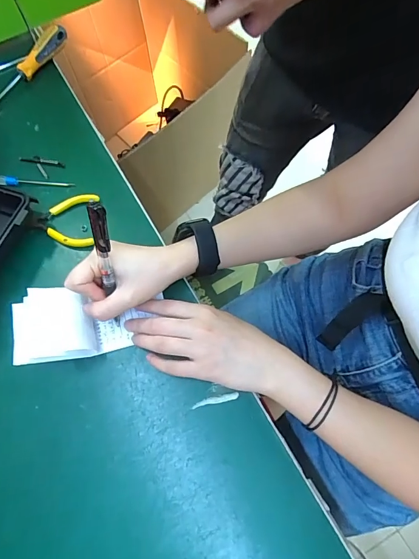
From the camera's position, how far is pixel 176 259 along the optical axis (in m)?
0.375

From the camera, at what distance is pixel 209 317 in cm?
37.1

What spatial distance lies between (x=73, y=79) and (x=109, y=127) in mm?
215

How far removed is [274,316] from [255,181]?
32.1 cm

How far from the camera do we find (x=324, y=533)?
0.329m

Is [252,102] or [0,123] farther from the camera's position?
[252,102]

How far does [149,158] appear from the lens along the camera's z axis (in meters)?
0.820

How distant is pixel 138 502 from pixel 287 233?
1.020 feet

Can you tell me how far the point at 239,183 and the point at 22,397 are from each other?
1.832 ft

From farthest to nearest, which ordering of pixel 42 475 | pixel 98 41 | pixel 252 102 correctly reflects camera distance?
pixel 98 41 → pixel 252 102 → pixel 42 475

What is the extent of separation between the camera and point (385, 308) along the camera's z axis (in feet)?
1.394

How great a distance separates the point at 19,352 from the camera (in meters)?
0.383

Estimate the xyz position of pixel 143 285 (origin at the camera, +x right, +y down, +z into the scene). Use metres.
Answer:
(-0.067, 0.007, 0.362)

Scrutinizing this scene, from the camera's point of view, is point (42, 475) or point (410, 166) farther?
point (42, 475)

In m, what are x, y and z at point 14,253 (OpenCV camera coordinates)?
(-0.236, -0.031, 0.431)

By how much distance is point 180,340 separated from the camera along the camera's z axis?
0.357 m

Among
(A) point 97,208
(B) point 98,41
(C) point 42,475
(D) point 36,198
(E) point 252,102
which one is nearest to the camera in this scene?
(A) point 97,208

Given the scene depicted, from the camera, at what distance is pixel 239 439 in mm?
357

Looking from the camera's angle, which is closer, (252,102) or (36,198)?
(36,198)

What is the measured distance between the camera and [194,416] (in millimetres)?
364

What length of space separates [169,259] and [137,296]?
0.049m

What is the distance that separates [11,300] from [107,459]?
0.675 ft

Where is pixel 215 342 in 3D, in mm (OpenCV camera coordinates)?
(5, 62, 355)
